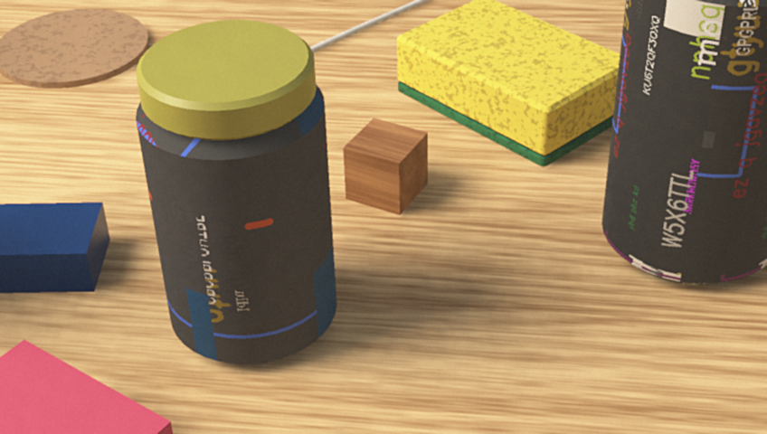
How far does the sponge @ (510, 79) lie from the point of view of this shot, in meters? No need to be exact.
Around 0.58 m.
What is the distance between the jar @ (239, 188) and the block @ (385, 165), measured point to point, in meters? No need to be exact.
Around 0.13 m.
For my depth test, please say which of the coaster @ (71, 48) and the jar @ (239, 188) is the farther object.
The coaster.
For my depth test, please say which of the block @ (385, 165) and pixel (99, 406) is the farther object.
The block @ (385, 165).
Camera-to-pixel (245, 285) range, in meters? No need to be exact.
Around 0.44 m.
